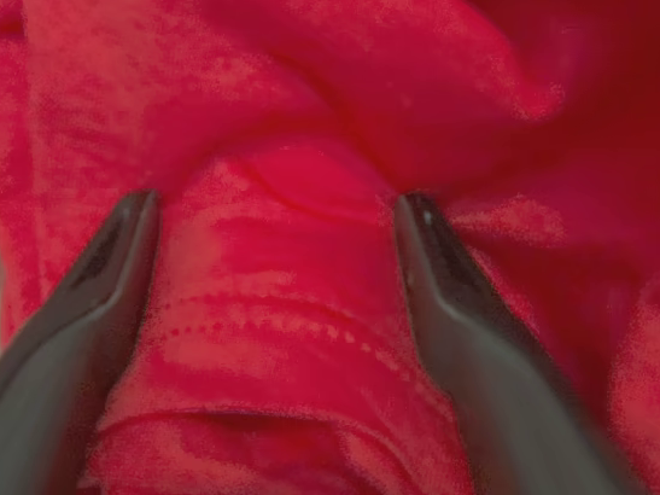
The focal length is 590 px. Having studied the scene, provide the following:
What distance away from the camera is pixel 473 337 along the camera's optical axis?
0.259 ft

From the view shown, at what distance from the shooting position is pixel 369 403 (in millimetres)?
84

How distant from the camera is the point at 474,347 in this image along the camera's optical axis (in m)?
0.078

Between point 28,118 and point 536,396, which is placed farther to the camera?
point 28,118

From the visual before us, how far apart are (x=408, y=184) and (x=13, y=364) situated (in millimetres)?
69

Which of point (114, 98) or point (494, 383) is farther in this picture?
point (114, 98)

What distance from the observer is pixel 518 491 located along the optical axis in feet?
0.226

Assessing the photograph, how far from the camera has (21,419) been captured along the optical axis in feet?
0.214

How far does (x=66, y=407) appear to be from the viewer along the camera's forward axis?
71 millimetres

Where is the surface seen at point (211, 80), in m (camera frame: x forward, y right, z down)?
(0.094, -0.019, -0.027)

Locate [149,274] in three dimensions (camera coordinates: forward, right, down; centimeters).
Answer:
(9.3, -2.9, 0.4)

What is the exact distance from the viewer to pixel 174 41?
0.091 m

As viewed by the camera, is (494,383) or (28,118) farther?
(28,118)

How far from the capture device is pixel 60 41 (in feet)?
0.307

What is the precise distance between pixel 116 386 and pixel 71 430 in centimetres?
1.3

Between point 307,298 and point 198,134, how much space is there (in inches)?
1.34
